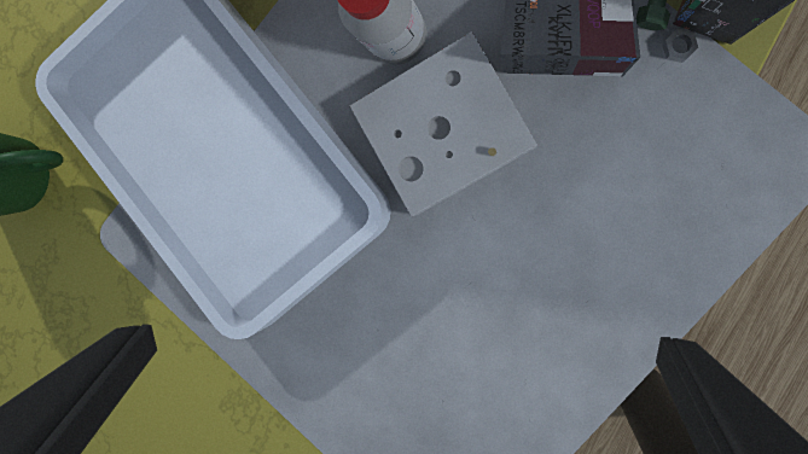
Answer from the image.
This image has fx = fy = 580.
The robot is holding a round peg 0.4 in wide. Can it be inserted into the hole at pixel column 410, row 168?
Yes
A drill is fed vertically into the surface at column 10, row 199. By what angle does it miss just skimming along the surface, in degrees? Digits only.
6
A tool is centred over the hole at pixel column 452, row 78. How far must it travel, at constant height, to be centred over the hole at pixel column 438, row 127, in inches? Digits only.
1.4
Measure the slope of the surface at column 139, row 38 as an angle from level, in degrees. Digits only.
0
